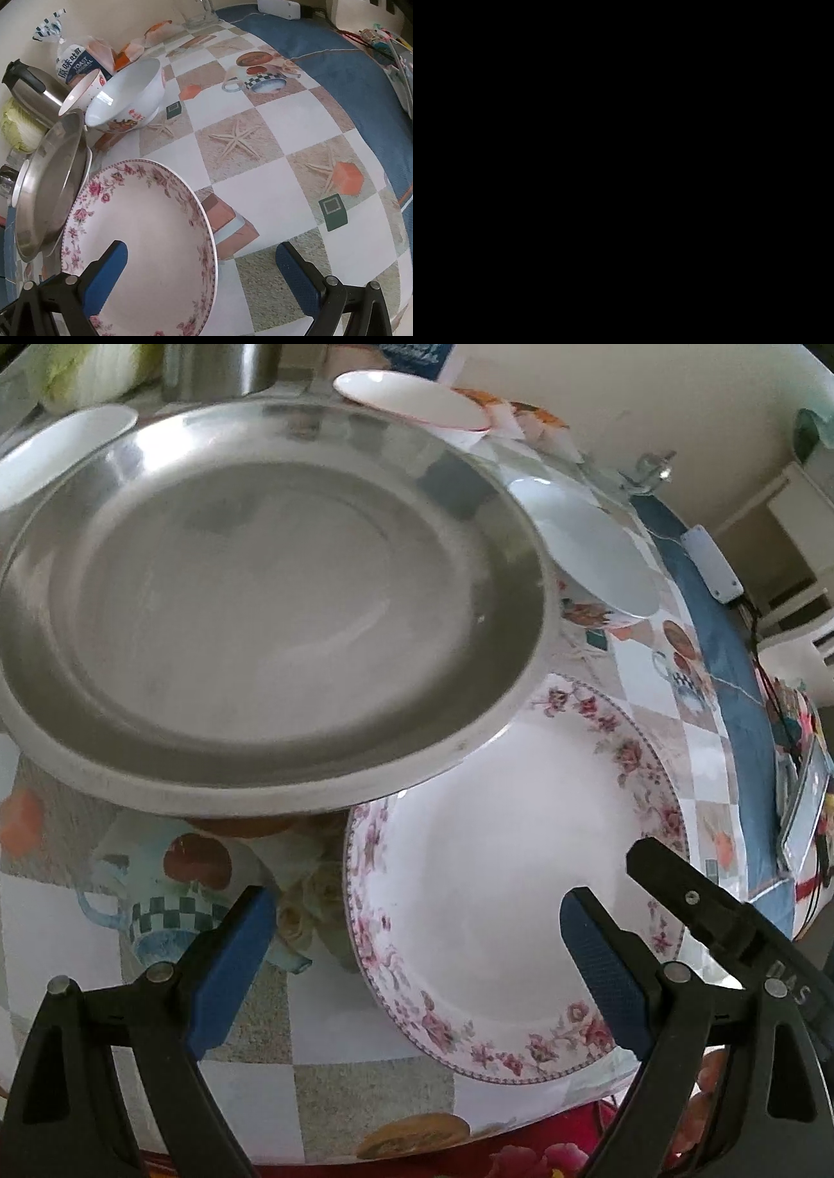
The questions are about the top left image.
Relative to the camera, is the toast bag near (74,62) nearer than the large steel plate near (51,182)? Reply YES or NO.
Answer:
NO
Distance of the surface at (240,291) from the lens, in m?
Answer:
approximately 0.103 m
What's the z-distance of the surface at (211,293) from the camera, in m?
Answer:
approximately 0.083 m
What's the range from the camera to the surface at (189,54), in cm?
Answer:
approximately 26.8 cm
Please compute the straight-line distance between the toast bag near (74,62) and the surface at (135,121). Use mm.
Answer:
approximately 322 mm
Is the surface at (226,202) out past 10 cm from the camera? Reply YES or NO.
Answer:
YES
